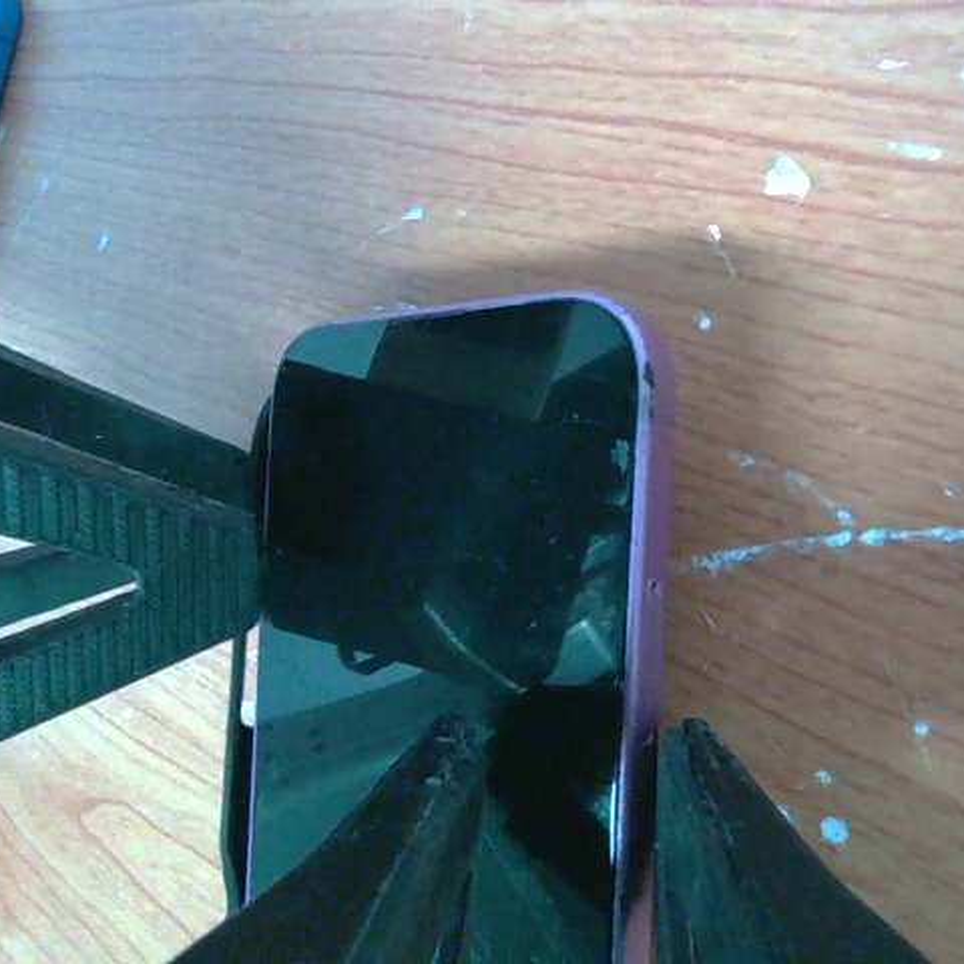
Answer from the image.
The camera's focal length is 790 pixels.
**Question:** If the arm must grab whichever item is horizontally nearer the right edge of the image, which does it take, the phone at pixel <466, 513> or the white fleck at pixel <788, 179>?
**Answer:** the white fleck

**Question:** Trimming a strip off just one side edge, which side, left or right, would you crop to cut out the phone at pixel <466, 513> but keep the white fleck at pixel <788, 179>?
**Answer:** left

